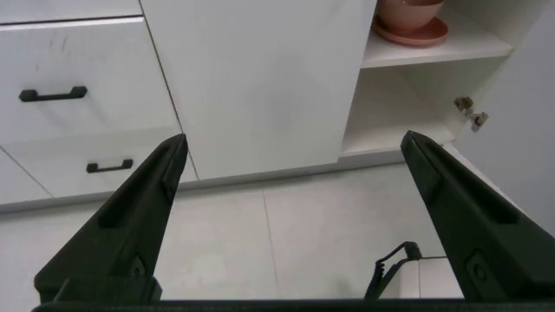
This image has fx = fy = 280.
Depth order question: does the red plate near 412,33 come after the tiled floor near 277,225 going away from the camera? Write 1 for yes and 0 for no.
0
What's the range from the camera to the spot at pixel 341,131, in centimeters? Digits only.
70.5
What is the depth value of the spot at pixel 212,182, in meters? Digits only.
0.845
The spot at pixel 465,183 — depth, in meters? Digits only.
0.095
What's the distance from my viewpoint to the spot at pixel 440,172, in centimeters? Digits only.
10.2
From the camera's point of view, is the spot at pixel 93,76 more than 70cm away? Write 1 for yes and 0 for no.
0
